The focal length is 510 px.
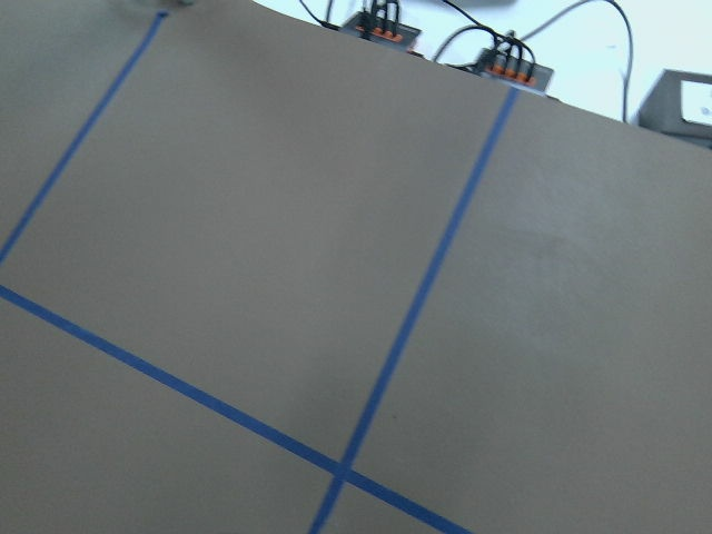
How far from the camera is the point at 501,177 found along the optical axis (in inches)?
19.25

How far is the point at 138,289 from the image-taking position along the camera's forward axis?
0.485 meters

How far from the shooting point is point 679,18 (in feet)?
2.143

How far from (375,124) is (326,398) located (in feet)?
0.898

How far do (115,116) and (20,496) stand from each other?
14.86 inches

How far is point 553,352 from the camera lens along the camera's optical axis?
43.2 centimetres

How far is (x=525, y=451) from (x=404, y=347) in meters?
0.126

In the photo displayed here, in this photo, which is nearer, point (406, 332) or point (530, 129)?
point (406, 332)

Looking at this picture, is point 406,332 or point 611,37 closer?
point 406,332

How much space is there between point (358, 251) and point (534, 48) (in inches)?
15.39

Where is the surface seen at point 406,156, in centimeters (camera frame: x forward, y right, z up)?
(50.6, 4.8, 10.7)

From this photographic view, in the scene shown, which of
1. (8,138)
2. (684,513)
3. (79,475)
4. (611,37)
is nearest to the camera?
(684,513)

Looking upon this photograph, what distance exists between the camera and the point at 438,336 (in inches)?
17.52

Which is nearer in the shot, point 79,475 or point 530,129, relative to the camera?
point 79,475

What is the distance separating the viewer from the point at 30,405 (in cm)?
45.7

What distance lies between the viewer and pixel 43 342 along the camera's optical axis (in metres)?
0.476

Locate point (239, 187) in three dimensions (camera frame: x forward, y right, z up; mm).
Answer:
(511, -117, 77)

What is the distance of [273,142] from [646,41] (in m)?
0.493

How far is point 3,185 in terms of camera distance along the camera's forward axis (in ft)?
1.765

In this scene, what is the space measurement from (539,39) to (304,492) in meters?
0.601

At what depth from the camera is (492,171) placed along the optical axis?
0.492m

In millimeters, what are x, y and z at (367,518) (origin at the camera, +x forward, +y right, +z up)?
(403, 8, -199)

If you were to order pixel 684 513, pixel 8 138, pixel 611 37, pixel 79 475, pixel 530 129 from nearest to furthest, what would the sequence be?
pixel 684 513, pixel 79 475, pixel 530 129, pixel 8 138, pixel 611 37
